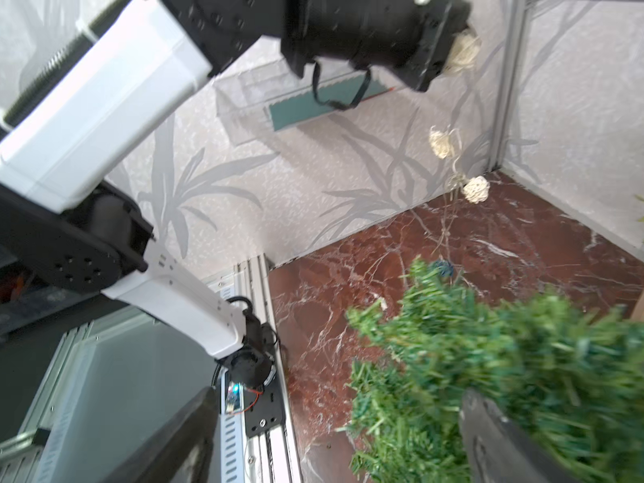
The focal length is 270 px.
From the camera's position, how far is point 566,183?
23.96 inches

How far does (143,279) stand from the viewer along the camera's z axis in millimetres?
308

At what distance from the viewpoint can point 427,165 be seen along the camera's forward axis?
0.751 metres

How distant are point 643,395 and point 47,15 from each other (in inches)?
29.02

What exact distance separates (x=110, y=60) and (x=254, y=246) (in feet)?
1.963

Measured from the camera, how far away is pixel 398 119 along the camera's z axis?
650 mm

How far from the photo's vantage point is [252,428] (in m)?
0.479

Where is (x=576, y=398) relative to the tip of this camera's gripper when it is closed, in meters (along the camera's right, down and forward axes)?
(0.127, 0.025, 0.039)

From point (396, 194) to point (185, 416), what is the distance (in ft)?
2.526

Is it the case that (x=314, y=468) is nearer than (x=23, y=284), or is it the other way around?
(x=23, y=284)

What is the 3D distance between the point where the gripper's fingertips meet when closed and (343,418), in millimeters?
428

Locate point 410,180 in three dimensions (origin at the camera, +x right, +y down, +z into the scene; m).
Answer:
(0.255, -0.163, 0.766)

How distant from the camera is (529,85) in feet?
1.997

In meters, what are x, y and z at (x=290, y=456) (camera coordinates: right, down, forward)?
(-0.049, 0.325, 0.442)

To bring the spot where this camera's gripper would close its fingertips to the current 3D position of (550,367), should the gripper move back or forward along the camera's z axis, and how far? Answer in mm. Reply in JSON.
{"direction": "forward", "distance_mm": 32}

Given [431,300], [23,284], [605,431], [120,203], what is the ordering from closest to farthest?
[605,431]
[431,300]
[23,284]
[120,203]

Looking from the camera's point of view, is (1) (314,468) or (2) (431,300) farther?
(1) (314,468)

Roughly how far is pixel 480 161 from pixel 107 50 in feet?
2.858

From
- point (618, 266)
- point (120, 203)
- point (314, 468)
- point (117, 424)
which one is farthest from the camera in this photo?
point (117, 424)

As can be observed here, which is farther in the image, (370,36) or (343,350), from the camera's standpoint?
(343,350)

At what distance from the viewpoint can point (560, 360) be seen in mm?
130

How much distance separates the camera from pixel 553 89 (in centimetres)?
56.2

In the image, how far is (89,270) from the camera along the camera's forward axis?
0.258 m

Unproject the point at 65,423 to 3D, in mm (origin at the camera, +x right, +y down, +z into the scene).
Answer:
(-541, 361, 603)

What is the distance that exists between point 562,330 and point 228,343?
41.1 centimetres

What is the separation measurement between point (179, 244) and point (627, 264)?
961 millimetres

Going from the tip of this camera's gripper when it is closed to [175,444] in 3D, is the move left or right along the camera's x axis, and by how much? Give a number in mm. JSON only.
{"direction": "left", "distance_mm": 43}
